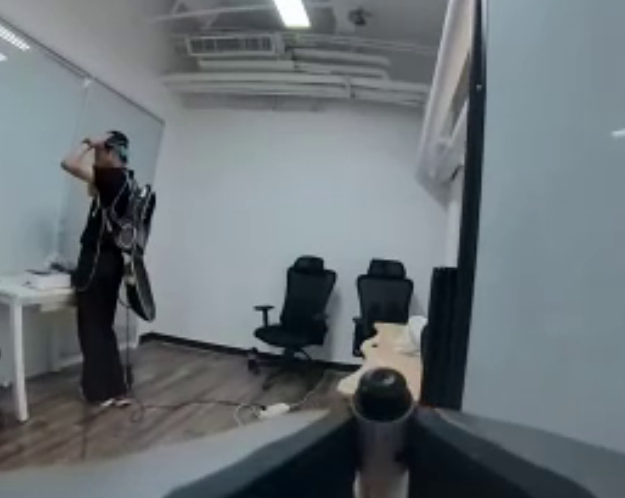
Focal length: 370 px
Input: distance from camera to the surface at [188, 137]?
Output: Its depth is about 386.2 cm.
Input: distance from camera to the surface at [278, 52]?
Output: Its depth is about 303.0 cm.
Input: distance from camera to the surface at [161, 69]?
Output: Its depth is about 352.1 cm.
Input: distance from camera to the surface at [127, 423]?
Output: Its depth is about 212.8 cm.
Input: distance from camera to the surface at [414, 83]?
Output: Its depth is about 291.7 cm.
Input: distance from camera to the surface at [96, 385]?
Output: Its depth is about 228.7 cm.
